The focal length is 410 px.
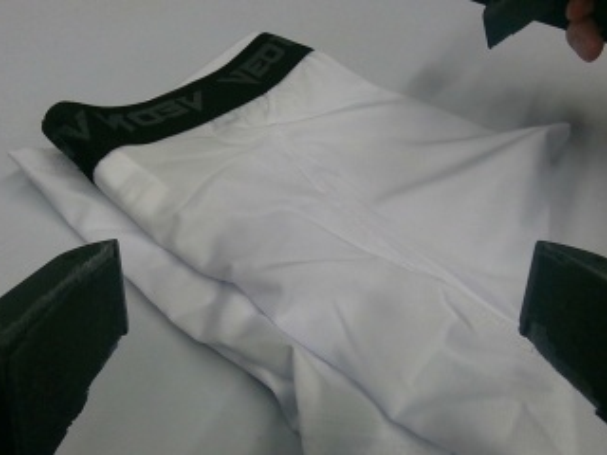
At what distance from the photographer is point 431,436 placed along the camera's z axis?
5.45 inches

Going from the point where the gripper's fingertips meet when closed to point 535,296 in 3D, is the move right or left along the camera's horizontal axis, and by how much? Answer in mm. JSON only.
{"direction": "right", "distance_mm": 42}

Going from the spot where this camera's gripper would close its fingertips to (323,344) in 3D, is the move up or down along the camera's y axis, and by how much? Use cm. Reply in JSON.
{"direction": "down", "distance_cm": 3.5}

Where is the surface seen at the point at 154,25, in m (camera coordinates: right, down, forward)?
(-0.111, -0.150, 0.299)

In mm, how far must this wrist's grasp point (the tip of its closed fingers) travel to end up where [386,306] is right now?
62

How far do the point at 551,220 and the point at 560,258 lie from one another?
0.539ft

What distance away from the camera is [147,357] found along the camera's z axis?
5.60 inches

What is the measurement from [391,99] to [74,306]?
0.798 ft

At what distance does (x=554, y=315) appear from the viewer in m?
0.081

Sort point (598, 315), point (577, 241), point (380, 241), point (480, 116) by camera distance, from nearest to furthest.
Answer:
point (598, 315) → point (380, 241) → point (577, 241) → point (480, 116)

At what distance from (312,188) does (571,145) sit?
7.37 inches

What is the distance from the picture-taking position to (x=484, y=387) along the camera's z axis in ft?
0.476

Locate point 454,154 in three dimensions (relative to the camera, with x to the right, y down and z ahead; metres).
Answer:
(0.086, -0.042, 0.240)

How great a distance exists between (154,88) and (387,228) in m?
0.167

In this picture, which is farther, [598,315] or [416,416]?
[416,416]

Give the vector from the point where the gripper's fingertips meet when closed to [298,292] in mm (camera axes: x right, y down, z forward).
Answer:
(-7, 18, 43)

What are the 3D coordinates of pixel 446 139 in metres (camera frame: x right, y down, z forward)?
(0.086, -0.053, 0.252)

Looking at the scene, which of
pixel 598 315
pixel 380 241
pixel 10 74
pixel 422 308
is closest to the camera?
pixel 598 315

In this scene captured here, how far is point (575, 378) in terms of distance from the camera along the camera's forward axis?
0.078m

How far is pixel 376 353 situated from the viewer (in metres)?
0.152

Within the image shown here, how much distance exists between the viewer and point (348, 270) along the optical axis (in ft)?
0.553

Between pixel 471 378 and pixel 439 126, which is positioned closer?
pixel 471 378

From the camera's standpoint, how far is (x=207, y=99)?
22.8 centimetres

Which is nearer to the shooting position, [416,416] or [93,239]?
[416,416]

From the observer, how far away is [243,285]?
0.152 meters

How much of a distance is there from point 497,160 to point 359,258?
0.353 ft

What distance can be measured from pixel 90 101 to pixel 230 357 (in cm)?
17.8
